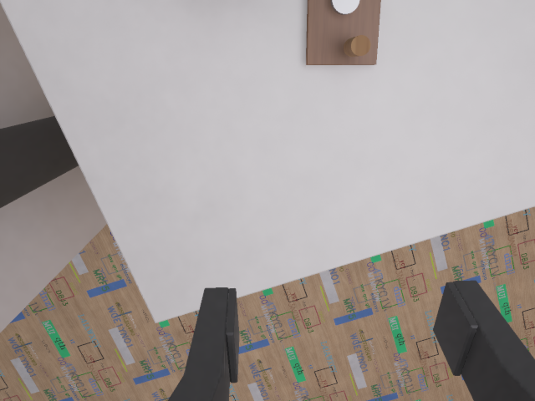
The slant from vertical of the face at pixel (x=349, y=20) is 90 degrees.
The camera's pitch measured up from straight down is 17 degrees.
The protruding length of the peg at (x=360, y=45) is 3cm.
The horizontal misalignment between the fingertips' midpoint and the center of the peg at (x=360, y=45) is 10cm.
